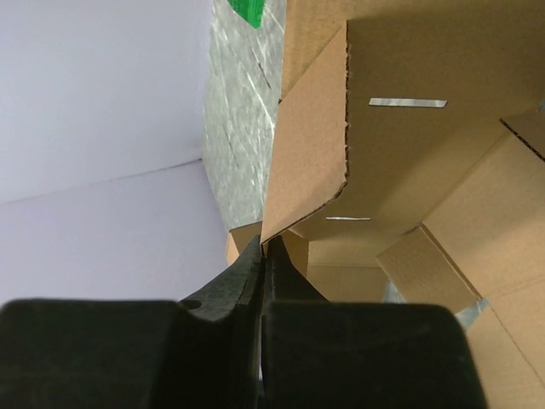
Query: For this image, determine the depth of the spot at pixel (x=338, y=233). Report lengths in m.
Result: I'd say 0.227 m.
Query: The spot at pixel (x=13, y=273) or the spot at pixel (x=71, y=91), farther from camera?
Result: It's the spot at pixel (x=13, y=273).
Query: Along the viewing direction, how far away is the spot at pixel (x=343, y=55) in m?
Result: 0.095 m from the camera.
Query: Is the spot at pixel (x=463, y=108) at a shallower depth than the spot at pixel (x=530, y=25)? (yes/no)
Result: no
